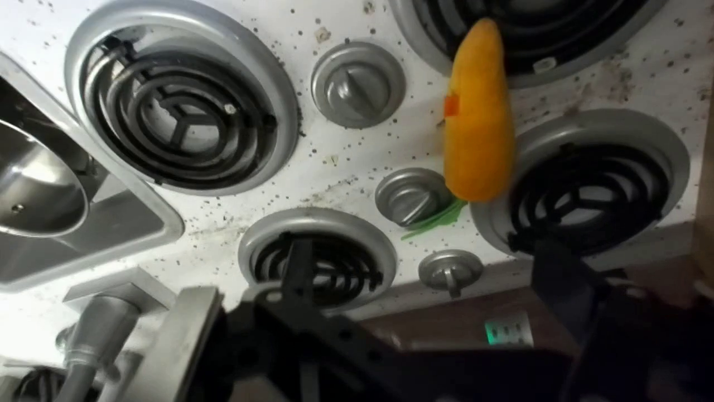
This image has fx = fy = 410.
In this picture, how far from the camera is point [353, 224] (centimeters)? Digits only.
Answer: 31.1
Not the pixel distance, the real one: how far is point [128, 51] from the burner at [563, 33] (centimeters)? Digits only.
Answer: 22.6
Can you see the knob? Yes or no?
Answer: yes
